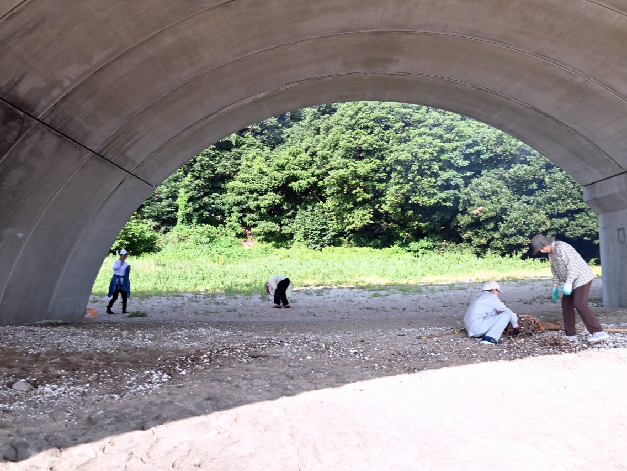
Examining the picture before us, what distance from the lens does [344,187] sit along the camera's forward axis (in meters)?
34.9

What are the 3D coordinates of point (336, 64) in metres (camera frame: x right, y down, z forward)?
(0.38, -2.82, 8.30)

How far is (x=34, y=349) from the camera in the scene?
20.2 feet

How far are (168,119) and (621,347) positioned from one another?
7.32 metres

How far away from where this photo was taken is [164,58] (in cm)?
626

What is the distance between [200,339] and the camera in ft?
25.0

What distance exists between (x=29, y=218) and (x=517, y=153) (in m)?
35.9

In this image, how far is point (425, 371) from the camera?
227 inches

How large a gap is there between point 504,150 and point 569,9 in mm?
32300

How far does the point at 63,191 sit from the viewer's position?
23.9 ft

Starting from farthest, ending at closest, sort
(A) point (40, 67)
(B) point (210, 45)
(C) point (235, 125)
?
(C) point (235, 125), (B) point (210, 45), (A) point (40, 67)

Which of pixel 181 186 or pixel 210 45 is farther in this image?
pixel 181 186

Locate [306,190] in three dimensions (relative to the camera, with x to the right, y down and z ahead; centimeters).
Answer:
(-54, -320, 3613)

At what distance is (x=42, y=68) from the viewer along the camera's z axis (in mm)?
5135

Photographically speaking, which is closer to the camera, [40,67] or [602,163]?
[40,67]

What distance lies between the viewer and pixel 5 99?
516 centimetres

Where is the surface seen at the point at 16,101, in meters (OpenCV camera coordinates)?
(-3.13, -1.41, 5.30)

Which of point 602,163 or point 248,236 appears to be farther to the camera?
point 248,236

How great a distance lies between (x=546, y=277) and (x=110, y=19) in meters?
23.6

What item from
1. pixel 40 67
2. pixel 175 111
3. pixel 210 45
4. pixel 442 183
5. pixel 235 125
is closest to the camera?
pixel 40 67

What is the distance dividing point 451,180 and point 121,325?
3022 centimetres

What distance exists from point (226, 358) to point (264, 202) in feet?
94.8

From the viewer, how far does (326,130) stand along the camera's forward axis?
36.2 meters
